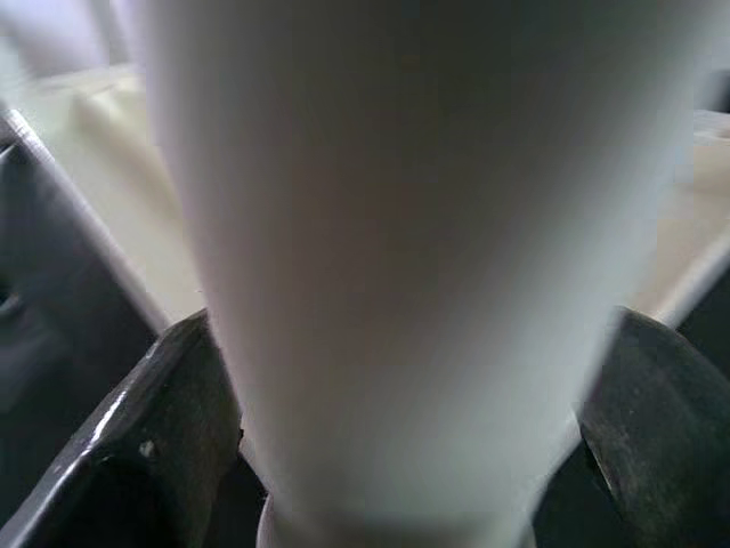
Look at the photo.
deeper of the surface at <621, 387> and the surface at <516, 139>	the surface at <621, 387>
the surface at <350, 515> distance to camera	63 mm
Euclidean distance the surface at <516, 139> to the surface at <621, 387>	48 mm
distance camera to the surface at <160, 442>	61 mm
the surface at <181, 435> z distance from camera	64 mm
